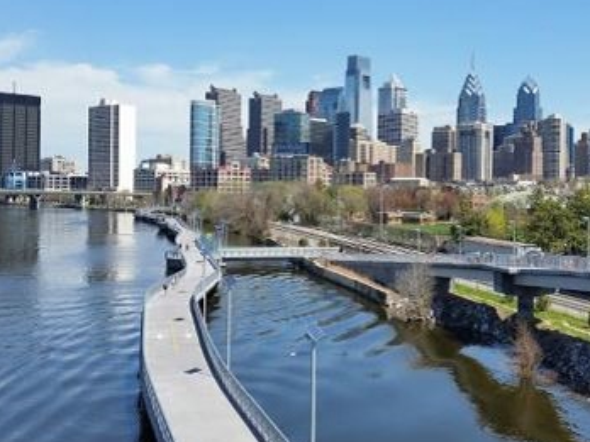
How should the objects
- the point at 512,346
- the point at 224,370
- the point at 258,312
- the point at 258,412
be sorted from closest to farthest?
the point at 258,412 → the point at 224,370 → the point at 512,346 → the point at 258,312

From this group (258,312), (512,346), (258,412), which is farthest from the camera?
(258,312)

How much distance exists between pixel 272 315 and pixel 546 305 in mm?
22887

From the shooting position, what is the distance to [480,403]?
45437mm

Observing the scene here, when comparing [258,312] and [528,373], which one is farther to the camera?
[258,312]

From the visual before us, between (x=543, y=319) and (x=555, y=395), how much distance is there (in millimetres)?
16310

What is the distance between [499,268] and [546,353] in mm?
9227

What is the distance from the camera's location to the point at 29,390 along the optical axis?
154 feet

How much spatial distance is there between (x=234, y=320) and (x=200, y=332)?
18.5 meters

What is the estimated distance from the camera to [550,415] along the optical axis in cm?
4249

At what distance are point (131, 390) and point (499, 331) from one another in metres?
29.7

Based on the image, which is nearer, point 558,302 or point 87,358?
point 87,358

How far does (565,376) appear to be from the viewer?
49653mm

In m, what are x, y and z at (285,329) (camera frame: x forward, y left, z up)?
(65.44, 0.70, -8.45)

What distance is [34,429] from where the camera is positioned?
130 ft

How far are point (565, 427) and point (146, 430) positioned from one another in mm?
20239

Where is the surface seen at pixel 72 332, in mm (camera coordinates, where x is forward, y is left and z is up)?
(63303, 16424, -8275)

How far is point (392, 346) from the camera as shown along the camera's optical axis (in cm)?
6086

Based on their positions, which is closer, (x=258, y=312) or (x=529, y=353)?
(x=529, y=353)

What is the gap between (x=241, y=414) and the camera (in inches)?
1358

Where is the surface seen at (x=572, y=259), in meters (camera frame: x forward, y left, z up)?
(56.05, -18.95, -2.67)

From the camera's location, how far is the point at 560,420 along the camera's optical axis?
41536 millimetres

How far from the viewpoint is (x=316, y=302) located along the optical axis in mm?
79838
